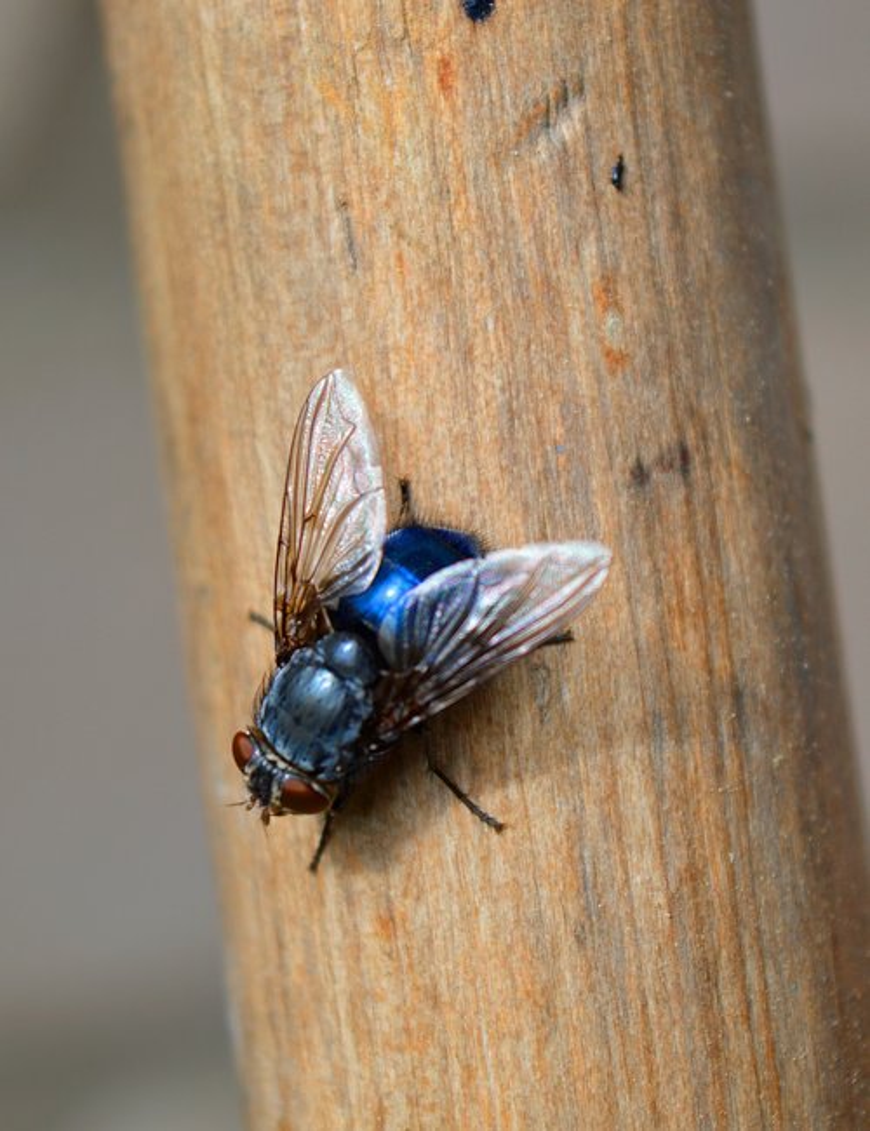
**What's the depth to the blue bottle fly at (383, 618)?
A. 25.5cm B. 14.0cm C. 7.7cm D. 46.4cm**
C. 7.7cm

